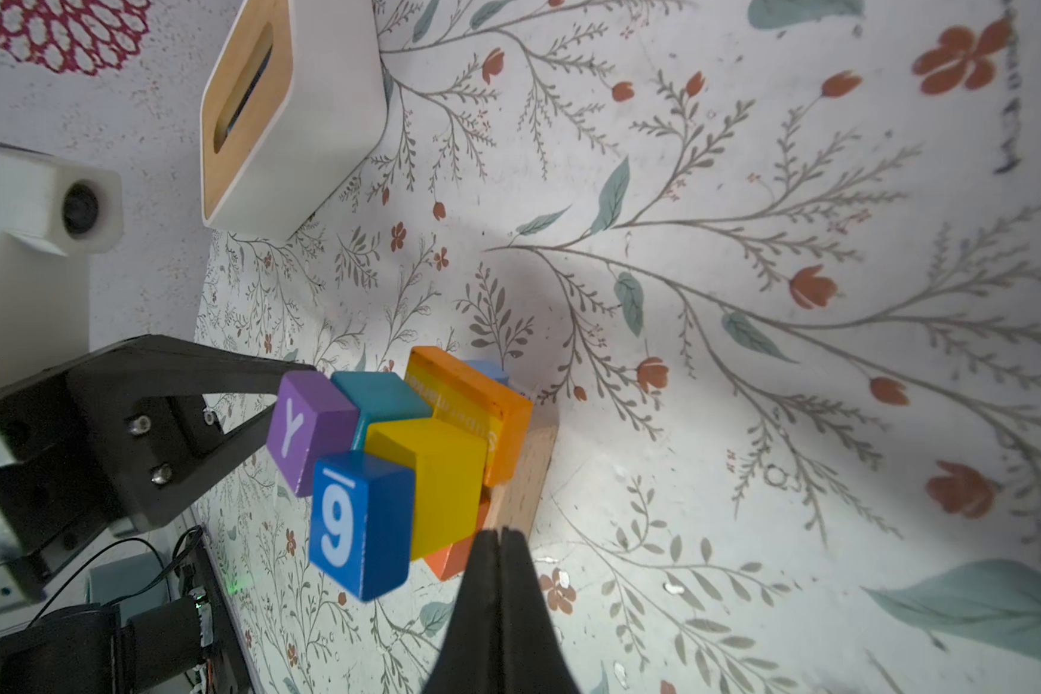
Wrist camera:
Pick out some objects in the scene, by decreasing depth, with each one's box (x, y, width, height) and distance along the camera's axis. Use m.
wooden block: [483, 407, 75, 132], 0.157 m
wooden block: [405, 346, 127, 141], 0.148 m
wooden block: [424, 489, 66, 92], 0.146 m
wooden block: [331, 371, 101, 79], 0.145 m
wooden block: [365, 418, 122, 142], 0.124 m
wooden block: [309, 451, 106, 150], 0.105 m

